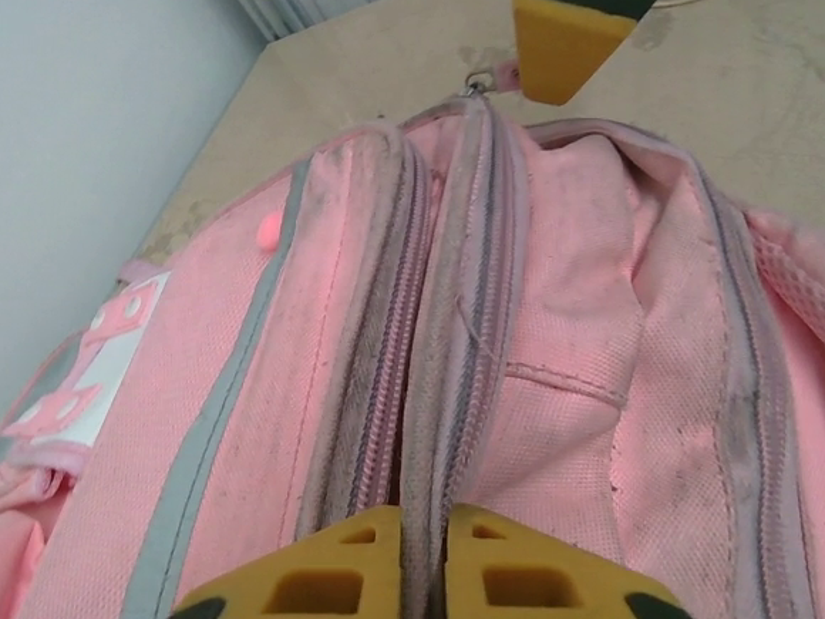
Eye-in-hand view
In the photo, the pink backpack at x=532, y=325 is found to the right of the gripper.
In this camera frame, the fingers aim at the pink backpack once they move up.
Along where the gripper points, the separation between its tips and the pink backpack is 42 mm.
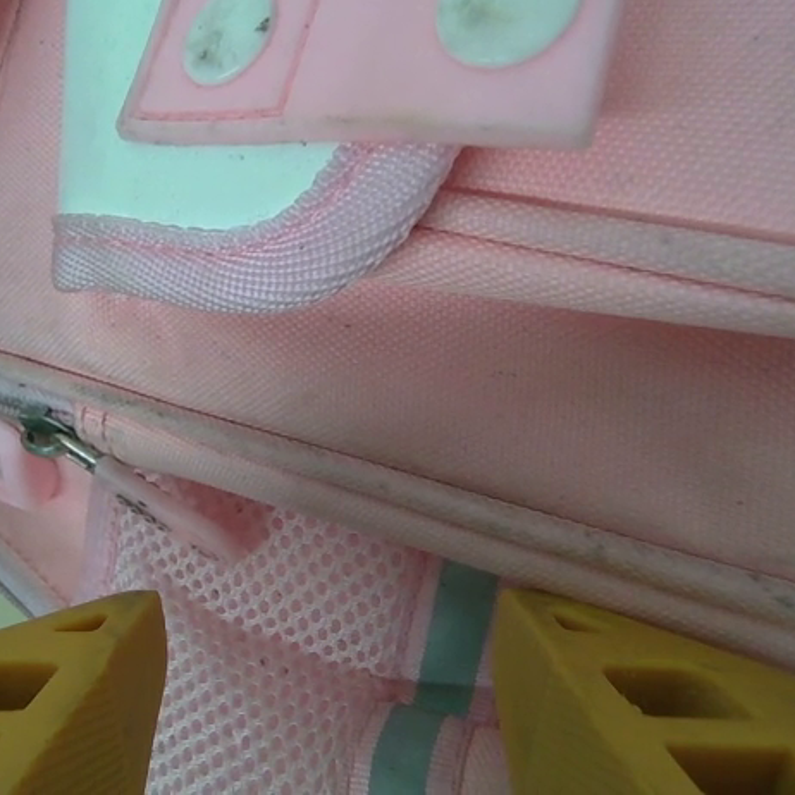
In this camera frame, the fingers aim at the pink backpack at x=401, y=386 once they move up.
Along where the gripper points, the separation between its tips and the pink backpack is 8 mm.
